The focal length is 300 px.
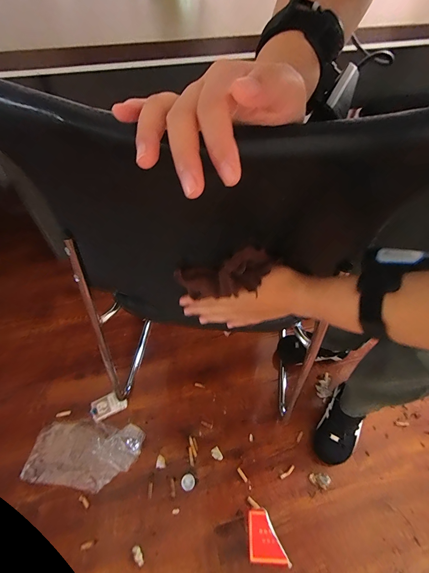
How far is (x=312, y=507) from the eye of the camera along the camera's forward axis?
71.0 cm

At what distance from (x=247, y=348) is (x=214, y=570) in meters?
0.537

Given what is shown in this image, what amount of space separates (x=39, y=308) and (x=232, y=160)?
1072mm

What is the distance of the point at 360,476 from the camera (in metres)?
0.739

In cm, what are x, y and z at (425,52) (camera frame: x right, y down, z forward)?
(47.1, -52.1, 66.5)

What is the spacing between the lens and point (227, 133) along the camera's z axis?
16.0 cm

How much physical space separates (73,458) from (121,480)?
13.5 cm

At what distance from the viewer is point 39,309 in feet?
3.365

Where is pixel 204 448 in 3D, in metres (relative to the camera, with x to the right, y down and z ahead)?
(-0.027, 0.427, 0.787)

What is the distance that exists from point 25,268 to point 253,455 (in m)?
1.032

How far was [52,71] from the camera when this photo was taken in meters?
0.582

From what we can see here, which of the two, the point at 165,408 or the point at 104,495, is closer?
the point at 104,495

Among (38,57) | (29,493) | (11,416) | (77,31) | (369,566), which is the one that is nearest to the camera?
(38,57)

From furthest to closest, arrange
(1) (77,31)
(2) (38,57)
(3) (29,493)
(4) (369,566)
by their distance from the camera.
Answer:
(1) (77,31) → (3) (29,493) → (4) (369,566) → (2) (38,57)

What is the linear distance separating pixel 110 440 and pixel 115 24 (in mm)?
1224

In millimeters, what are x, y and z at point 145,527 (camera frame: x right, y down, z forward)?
(-160, 558, 692)

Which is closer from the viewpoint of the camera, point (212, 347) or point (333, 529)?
point (333, 529)

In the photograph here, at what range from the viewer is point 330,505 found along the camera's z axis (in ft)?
2.328

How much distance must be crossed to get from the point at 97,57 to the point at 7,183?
4.895ft

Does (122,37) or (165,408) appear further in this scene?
(122,37)

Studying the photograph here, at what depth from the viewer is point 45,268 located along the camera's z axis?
3.716 feet

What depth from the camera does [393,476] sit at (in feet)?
2.412

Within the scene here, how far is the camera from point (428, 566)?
63.1 cm
